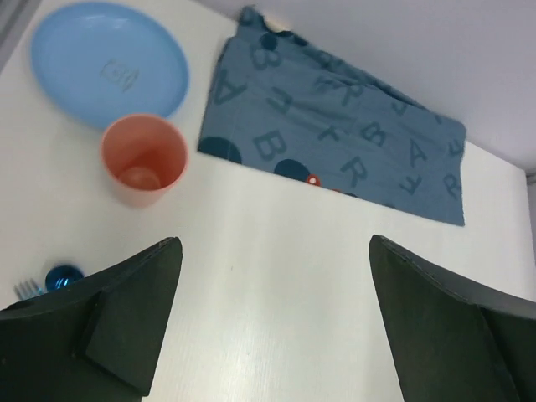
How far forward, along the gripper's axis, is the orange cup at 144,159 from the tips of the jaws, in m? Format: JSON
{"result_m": 0.240}
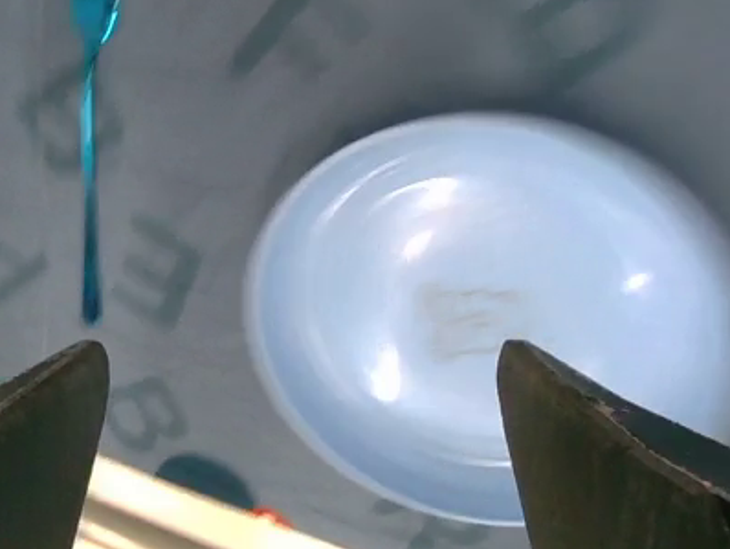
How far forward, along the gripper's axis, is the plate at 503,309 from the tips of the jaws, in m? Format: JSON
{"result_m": 0.099}
